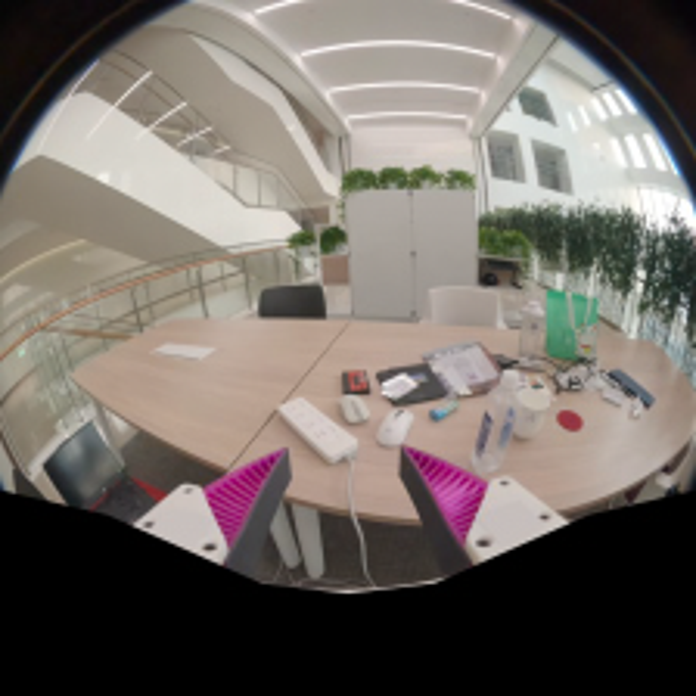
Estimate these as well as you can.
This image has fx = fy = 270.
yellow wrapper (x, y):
Not in this picture.
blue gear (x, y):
No blue gear visible.
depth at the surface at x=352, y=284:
3.26 metres.
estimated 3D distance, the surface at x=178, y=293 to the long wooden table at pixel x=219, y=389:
3.01 metres.
